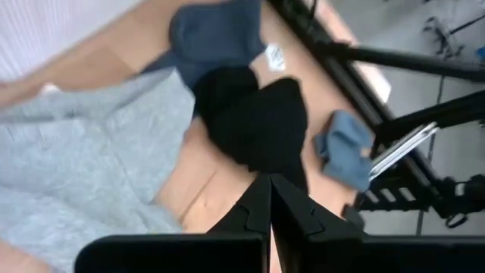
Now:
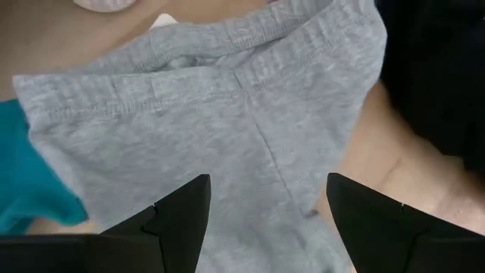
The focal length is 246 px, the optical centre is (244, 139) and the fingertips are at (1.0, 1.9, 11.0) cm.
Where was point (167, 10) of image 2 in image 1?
[54, 79]
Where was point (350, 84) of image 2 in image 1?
[174, 126]
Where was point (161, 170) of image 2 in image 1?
[45, 183]
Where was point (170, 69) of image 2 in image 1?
[54, 121]
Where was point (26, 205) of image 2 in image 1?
out of view
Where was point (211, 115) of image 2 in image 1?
[83, 147]
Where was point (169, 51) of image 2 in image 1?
[53, 110]
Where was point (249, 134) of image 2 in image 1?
[109, 157]
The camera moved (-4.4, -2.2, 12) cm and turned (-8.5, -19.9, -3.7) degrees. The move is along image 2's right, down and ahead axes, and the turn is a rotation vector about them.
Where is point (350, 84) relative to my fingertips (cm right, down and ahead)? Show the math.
Same point in image 1: (174, 126)
Lens distortion: small
Corrected for the turn = (174, 126) rotated by (8.5, 19.9, 3.7) degrees = (263, 88)
Parallax in x = 263 - 350 = -87 px
Pixels from centre = 263 - 244 = 19 px
Depth = (focal length * move right - pixels from centre * move ahead) / parallax = (246 * (-4.4) - 19 * 12) / (-87) = (-1082.4 - 228) / (-87) = -1310.4 / (-87) = 15.1 cm
Right of the camera = (x - centre x) * depth / focal length = (350 - 244) * 15.1 / 246 = 6.5 cm
Down from the camera = (y - centre y) * depth / focal length = (84 - 139) * 15.1 / 246 = -3.4 cm
Offset = (right, down, depth) - fingertips = (6.5, -3.4, 15.1) - (1.0, 1.9, 11.0) = (5.5, -5.3, 4.1) cm
Between the fingers? no
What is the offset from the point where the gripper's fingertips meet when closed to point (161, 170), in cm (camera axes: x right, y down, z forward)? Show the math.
Same point in image 1: (45, 183)
Lens distortion: small
Corrected for the turn = (45, 183) rotated by (8.5, 19.9, 3.7) degrees = (159, 133)
Parallax in y = 133 - 170 = -37 px
Pixels from centre = 133 - 139 = -6 px
Depth = (focal length * move down - pixels from centre * move ahead) / parallax = (246 * (-2.2) - (-6) * 12) / (-37) = (-541.2 - (-72)) / (-37) = -469.2 / (-37) = 12.7 cm
Right of the camera = (x - centre x) * depth / focal length = (161 - 244) * 12.7 / 246 = -4.3 cm
Down from the camera = (y - centre y) * depth / focal length = (170 - 139) * 12.7 / 246 = 1.6 cm
Offset = (right, down, depth) - fingertips = (-4.3, 1.6, 12.7) - (1.0, 1.9, 11.0) = (-5.3, -0.3, 1.7) cm
Between the fingers? no
